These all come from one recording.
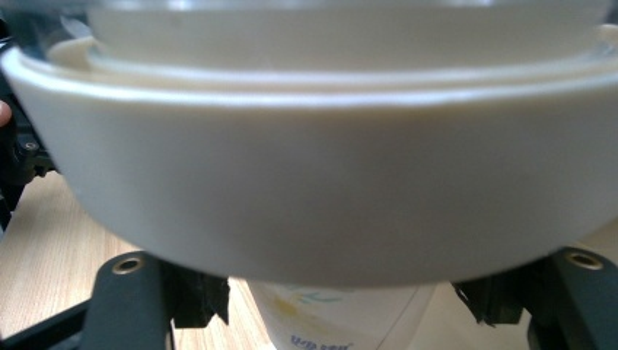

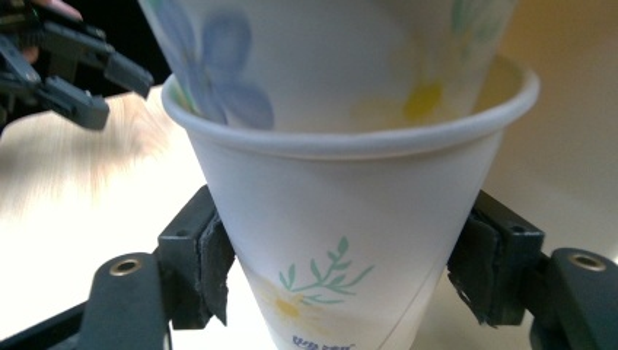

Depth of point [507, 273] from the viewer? ~2.6 inches
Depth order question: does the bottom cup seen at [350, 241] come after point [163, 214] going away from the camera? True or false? false
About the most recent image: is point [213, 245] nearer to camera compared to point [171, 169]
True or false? true
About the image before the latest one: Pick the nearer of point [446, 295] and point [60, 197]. point [446, 295]
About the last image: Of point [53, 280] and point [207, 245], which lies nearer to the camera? point [207, 245]
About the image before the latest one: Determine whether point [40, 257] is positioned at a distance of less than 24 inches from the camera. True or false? true
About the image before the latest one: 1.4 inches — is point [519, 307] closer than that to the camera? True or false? false
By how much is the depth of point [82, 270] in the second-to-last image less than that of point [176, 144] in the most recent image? 1.8 inches
